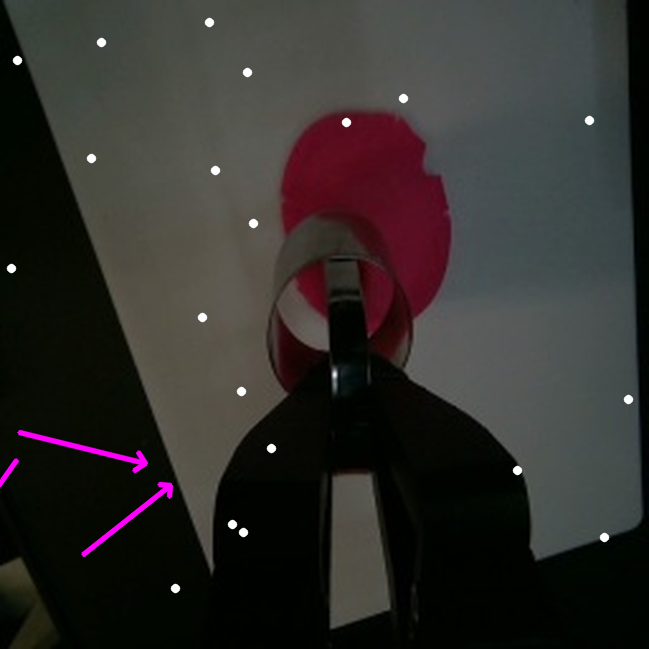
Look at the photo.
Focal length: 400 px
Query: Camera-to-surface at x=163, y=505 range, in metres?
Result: Around 0.266 m.
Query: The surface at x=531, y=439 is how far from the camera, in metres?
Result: About 0.261 m.
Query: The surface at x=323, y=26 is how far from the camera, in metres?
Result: Close to 0.213 m.
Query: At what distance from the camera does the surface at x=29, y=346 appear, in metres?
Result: The depth is 0.246 m.
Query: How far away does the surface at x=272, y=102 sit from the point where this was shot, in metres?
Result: 0.219 m or so.
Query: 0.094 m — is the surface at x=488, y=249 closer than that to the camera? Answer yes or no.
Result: No.
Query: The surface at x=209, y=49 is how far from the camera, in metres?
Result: Its depth is about 0.213 m.
